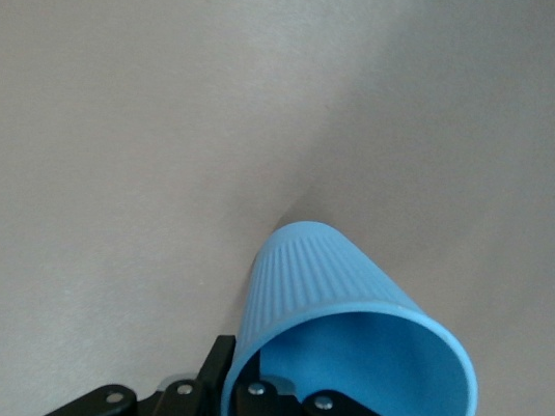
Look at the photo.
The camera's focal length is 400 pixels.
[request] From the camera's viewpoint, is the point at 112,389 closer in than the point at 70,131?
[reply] Yes.
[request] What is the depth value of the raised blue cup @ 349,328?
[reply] 21.1 cm.
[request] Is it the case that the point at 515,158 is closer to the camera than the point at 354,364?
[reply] No.
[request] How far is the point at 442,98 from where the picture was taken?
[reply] 22.0 cm.
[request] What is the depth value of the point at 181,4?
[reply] 20.6 cm.
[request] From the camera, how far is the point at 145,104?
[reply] 21.1 cm.
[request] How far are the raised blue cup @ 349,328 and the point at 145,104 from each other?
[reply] 15.9 cm.
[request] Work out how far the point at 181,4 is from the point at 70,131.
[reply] 8.8 cm.
